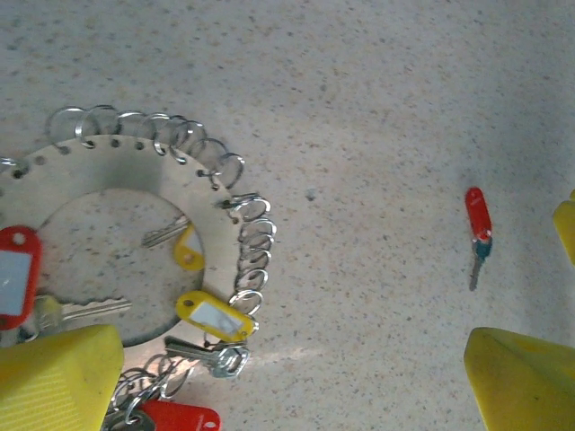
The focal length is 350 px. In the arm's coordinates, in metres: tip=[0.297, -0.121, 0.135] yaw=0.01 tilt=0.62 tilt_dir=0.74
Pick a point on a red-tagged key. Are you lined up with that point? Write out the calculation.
Red-tagged key: at (21, 246)
Going straight down, the gripper lands at: (194, 260)
Error right in the picture: about -0.081 m
Error up in the picture: about 0.015 m
Picture right, in the arm's axes = (cos(yaw), sin(yaw)) = (cos(0.01), sin(0.01)) = (1.000, 0.010)
Picture up, in the arm's axes = (-sin(yaw), cos(yaw)) = (-0.010, 1.000)
Move = error right * picture right + error up * picture up = -0.081 * (1.000, 0.010) + 0.015 * (-0.010, 1.000) = (-0.081, 0.014) m
New position = tip + move = (0.297, -0.121) + (-0.081, 0.014) = (0.216, -0.107) m
Length of the move = sqrt((-0.081)^2 + 0.014^2) = 0.082 m
Lined up (within 0.02 m)? 0.082 >= 0.02, so no
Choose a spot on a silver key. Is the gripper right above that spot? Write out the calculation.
Silver key: at (225, 361)
Going straight down, the gripper lands at: (194, 260)
Error right in the picture: about 0.018 m
Error up in the picture: about -0.066 m
Picture right, in the arm's axes = (cos(yaw), sin(yaw)) = (cos(0.01), sin(0.01)) = (1.000, 0.010)
Picture up, in the arm's axes = (-sin(yaw), cos(yaw)) = (-0.010, 1.000)
Move = error right * picture right + error up * picture up = 0.018 * (1.000, 0.010) + (-0.066) * (-0.010, 1.000) = (0.019, -0.066) m
New position = tip + move = (0.297, -0.121) + (0.019, -0.066) = (0.316, -0.187) m
Length of the move = sqrt(0.019^2 + (-0.066)^2) = 0.069 m
Lined up (within 0.02 m)? 0.069 >= 0.02, so no
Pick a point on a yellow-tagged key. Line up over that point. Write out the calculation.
Yellow-tagged key: at (199, 307)
Going straight down, the gripper lands at: (194, 260)
Error right in the picture: about 0.000 m
Error up in the picture: about -0.025 m
Picture right, in the arm's axes = (cos(yaw), sin(yaw)) = (cos(0.01), sin(0.01)) = (1.000, 0.010)
Picture up, in the arm's axes = (-sin(yaw), cos(yaw)) = (-0.010, 1.000)
Move = error right * picture right + error up * picture up = 0.000 * (1.000, 0.010) + (-0.025) * (-0.010, 1.000) = (0.000, -0.025) m
New position = tip + move = (0.297, -0.121) + (0.000, -0.025) = (0.297, -0.146) m
Length of the move = sqrt(0.000^2 + (-0.025)^2) = 0.025 m
Lined up to begin with (within 0.02 m)? 0.025 >= 0.02, so no
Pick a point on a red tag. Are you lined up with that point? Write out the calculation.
Red tag: at (172, 417)
Going straight down, the gripper lands at: (194, 260)
Error right in the picture: about -0.016 m
Error up in the picture: about -0.087 m
Picture right, in the arm's axes = (cos(yaw), sin(yaw)) = (cos(0.01), sin(0.01)) = (1.000, 0.010)
Picture up, in the arm's axes = (-sin(yaw), cos(yaw)) = (-0.010, 1.000)
Move = error right * picture right + error up * picture up = -0.016 * (1.000, 0.010) + (-0.087) * (-0.010, 1.000) = (-0.015, -0.087) m
New position = tip + move = (0.297, -0.121) + (-0.015, -0.087) = (0.282, -0.208) m
Length of the move = sqrt((-0.015)^2 + (-0.087)^2) = 0.088 m
Lined up (within 0.02 m)? 0.088 >= 0.02, so no
